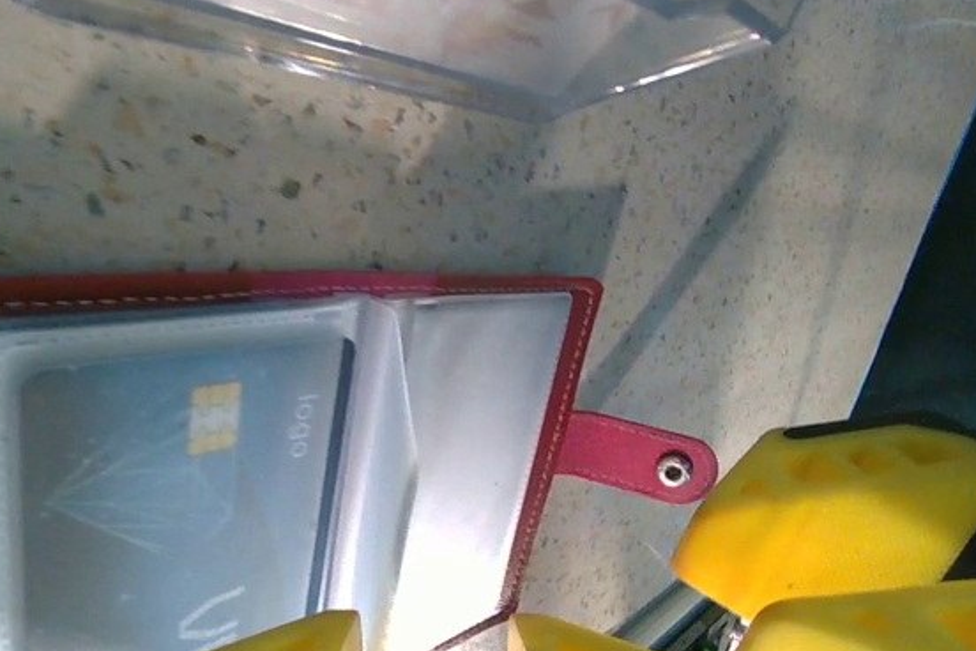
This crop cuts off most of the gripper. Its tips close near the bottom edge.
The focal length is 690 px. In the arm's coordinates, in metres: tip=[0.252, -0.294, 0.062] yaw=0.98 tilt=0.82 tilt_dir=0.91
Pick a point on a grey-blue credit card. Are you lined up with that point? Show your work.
Grey-blue credit card: pixel (160, 501)
Where the gripper would land if lowered straight down: (270, 522)
Gap right in the picture ≈ -0.017 m
Gap up in the picture ≈ 0.014 m
Picture right, in the arm's axes = (cos(yaw), sin(yaw)) = (cos(0.98), sin(0.98)) = (0.557, 0.830)
Picture up, in the arm's axes = (-sin(yaw), cos(yaw)) = (-0.830, 0.557)
Move = gap right × picture right + gap up × picture up = -0.017 × (0.557, 0.830) + 0.014 × (-0.830, 0.557) = (-0.021, -0.006) m
Target = tip + move = (0.252, -0.294) + (-0.021, -0.006) = (0.231, -0.300) m
Length of the move = √((-0.021)² + (-0.006)²) = 0.022 m
Lined up (within 0.02 m)? 0.022 ≥ 0.02, so no
